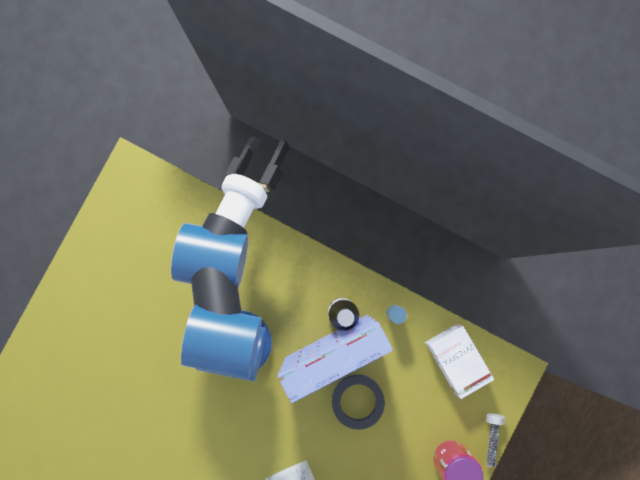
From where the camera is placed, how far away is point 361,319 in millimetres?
1417

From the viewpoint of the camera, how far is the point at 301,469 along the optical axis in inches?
54.22

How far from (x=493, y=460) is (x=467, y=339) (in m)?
0.263

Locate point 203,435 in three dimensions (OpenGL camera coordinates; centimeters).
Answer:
(-24.7, -41.5, -143.7)

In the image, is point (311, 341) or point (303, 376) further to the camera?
point (311, 341)

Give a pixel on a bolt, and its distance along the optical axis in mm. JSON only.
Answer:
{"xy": [493, 437], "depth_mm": 1411}

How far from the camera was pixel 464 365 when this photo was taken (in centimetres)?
138.3

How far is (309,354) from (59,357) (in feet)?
1.878

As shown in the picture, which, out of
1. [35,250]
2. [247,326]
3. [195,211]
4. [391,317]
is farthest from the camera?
[35,250]

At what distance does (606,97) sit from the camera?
234.6cm

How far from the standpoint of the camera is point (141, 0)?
2.366 m

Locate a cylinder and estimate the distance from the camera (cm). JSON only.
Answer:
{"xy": [396, 314], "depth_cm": 137.2}

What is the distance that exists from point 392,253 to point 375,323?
3.710ft

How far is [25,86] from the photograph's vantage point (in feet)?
7.707

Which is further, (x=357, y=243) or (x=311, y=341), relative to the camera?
(x=357, y=243)

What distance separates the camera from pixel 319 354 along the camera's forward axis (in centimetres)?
117.0

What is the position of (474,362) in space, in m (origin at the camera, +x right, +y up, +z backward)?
(0.315, -0.250, -1.383)

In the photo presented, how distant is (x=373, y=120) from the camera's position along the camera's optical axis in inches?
57.35

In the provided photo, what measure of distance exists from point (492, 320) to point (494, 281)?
0.133 metres
